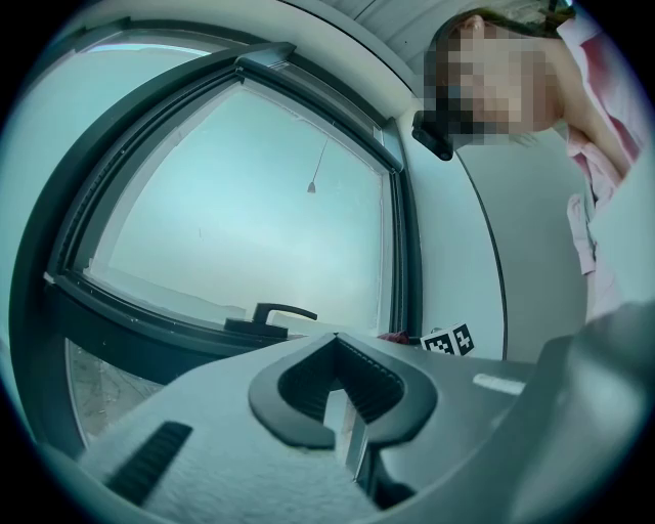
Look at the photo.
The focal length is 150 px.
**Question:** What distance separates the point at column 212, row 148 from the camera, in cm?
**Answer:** Approximately 28.5 centimeters

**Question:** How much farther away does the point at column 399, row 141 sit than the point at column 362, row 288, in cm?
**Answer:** Approximately 30.5 centimeters

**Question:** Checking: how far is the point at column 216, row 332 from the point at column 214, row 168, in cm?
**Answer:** Approximately 35.9 centimeters

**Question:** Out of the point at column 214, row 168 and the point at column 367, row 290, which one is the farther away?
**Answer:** The point at column 367, row 290

